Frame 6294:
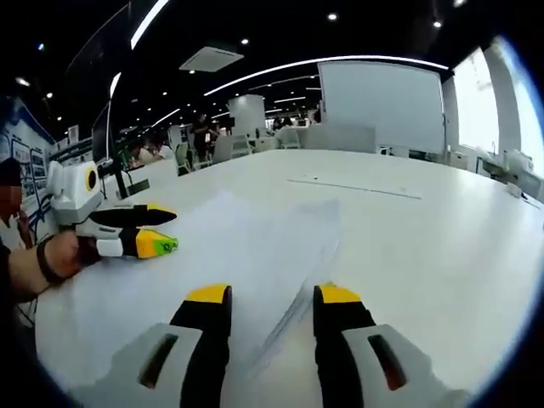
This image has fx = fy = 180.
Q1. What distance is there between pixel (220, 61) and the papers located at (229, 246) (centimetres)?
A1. roughly 373.2 centimeters

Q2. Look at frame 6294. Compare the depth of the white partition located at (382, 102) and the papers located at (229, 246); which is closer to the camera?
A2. The papers is nearer.

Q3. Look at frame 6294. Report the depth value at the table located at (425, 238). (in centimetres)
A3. Depth: 15.4 centimeters.

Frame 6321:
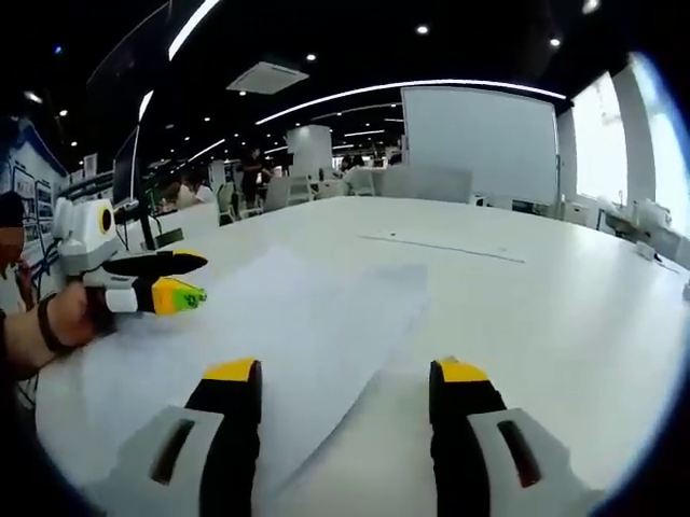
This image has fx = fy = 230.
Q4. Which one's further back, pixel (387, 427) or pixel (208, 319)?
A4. Looks like pixel (208, 319).

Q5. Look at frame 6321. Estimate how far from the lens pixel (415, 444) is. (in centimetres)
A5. 8.0 centimeters from the camera.

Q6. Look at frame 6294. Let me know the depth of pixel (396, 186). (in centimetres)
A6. Around 32.3 centimeters.

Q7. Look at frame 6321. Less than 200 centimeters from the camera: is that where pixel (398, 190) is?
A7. yes

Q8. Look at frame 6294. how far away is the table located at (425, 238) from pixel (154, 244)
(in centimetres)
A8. The distance is about 31.8 centimeters.

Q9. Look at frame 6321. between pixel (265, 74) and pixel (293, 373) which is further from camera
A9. pixel (265, 74)

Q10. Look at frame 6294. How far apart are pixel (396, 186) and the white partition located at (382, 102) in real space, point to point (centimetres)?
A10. roughly 93.2 centimeters

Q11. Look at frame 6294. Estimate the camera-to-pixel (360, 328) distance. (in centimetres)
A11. Roughly 5.8 centimeters.

